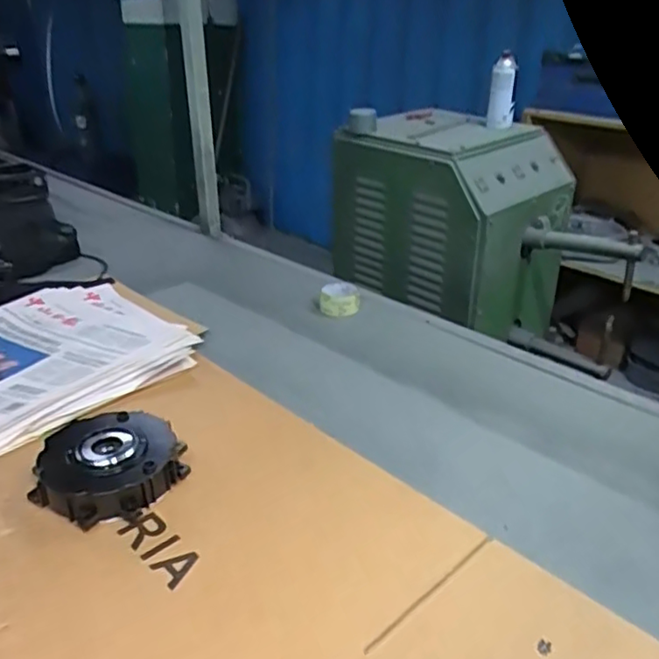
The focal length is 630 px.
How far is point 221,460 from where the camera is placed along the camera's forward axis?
0.878 meters

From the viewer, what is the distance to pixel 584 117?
2.181m

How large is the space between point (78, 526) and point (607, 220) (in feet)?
7.662

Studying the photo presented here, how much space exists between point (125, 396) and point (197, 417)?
0.473ft

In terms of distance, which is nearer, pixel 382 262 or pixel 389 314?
pixel 389 314

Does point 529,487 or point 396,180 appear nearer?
point 529,487

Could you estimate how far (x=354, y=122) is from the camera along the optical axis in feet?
4.845

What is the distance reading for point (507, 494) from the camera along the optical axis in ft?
2.944

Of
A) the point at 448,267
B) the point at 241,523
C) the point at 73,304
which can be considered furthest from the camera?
the point at 448,267

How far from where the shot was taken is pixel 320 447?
35.31 inches

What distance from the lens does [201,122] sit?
5.481 feet

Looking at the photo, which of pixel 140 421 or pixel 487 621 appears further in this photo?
pixel 140 421

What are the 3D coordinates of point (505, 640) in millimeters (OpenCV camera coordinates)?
(175, 308, 628)

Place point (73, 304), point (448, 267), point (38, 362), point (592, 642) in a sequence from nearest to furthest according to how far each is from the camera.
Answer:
point (592, 642) < point (38, 362) < point (73, 304) < point (448, 267)

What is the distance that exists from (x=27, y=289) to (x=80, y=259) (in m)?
0.249

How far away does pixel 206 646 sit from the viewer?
24.67 inches

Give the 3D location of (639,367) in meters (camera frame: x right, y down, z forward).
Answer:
(1.163, 0.141, 2.374)

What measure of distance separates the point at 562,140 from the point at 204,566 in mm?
2052

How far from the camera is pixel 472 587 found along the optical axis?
68.8 centimetres

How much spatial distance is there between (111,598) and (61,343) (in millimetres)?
602

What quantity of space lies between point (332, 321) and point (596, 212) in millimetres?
1612

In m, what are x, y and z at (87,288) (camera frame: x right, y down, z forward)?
(-0.514, -0.088, 1.346)

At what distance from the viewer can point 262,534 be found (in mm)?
759
